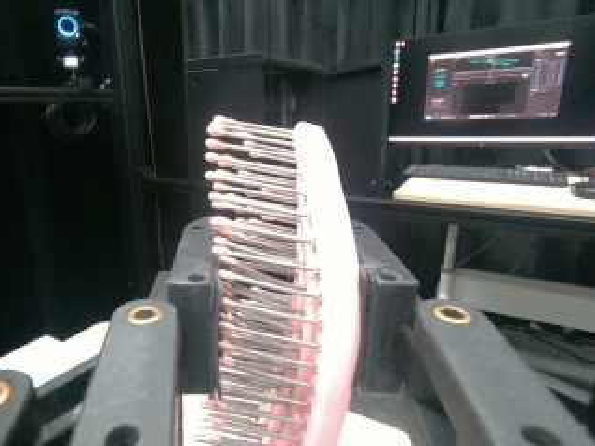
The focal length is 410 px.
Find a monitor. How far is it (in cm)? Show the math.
Pixel: (510, 86)
Edge pixels: (509, 26), (509, 145)
Apparent span = 145 - 26 = 119 px
Physical span ≈ 35.0 cm
Depth = focal length × physical span / apparent span = 410 × 35.0 / 119 = 120.6 cm
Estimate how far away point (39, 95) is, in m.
1.115
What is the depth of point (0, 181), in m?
1.122
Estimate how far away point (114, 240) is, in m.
1.448
